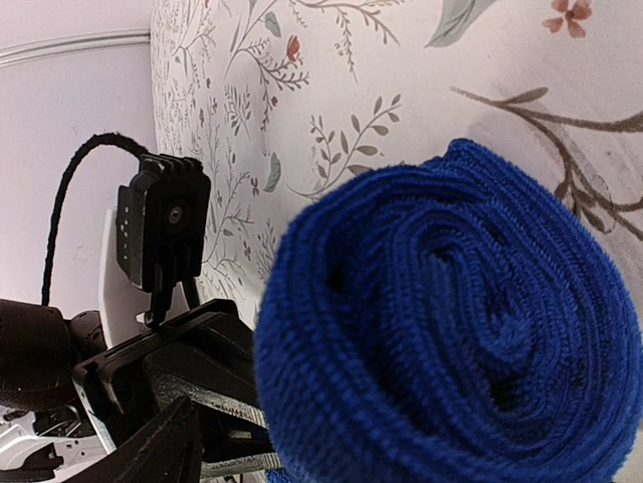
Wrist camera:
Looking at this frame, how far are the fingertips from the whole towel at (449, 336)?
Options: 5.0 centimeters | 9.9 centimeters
5.0 centimeters
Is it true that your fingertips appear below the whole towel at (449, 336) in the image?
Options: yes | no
yes
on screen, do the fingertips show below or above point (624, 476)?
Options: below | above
above
